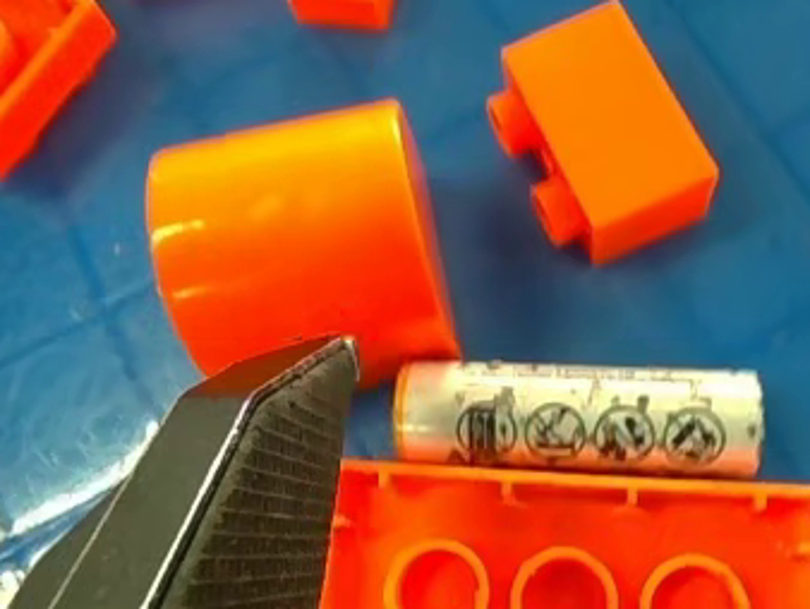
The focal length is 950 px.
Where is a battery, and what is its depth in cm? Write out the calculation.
Pixel: (461, 411)
Endpoints: (394, 411), (762, 424)
Apparent size = sqrt((762 - 394)^2 + (424 - 411)^2) = 368 px
Real size: about 4.9 cm
Depth = focal length * real size / apparent size = 950 * 4.9 / 368 = 12.6 cm
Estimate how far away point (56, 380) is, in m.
0.144
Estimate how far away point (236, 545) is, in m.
0.069
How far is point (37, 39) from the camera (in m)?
0.154
